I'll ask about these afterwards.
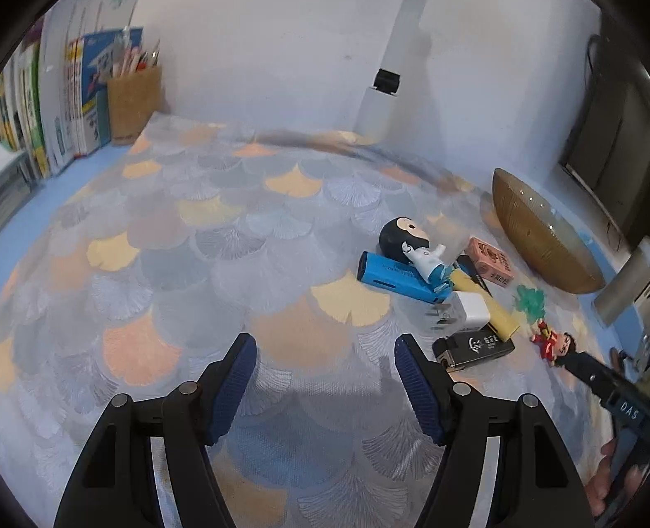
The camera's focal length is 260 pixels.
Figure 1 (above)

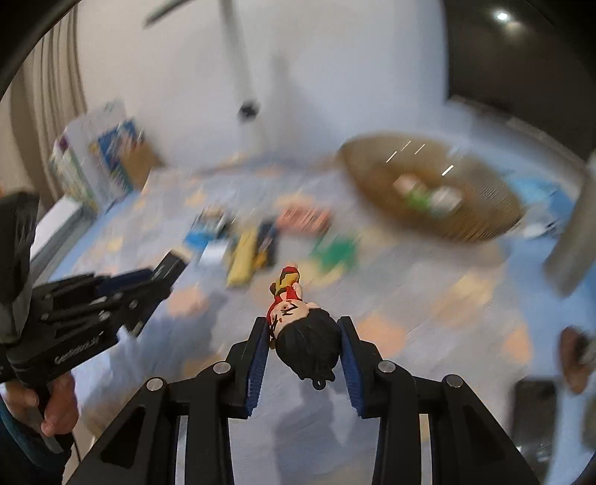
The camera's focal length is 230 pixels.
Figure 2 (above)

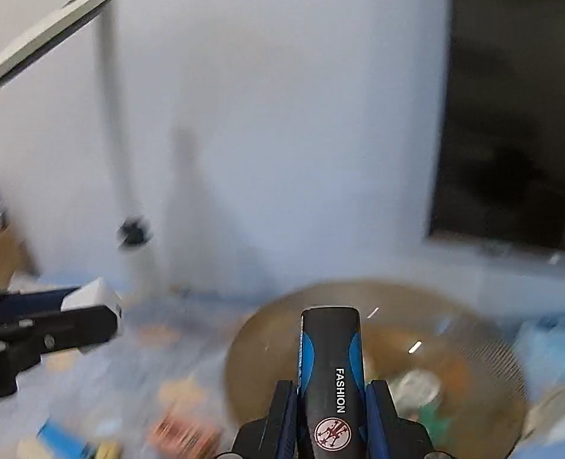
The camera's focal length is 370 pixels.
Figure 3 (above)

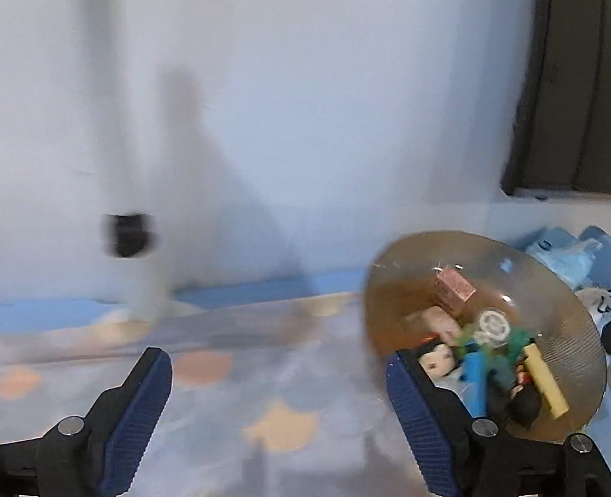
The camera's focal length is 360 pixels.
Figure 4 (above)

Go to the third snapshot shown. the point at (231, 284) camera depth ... 0.505 meters
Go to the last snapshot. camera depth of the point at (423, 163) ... 0.387 meters
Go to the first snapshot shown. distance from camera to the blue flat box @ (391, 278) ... 0.176 meters
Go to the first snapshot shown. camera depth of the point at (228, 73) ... 0.296 meters
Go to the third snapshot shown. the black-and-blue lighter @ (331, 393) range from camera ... 0.107 meters
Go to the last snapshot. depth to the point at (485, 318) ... 0.366 meters
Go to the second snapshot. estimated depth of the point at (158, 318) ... 0.212 meters
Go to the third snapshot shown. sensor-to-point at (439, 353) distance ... 0.357 meters
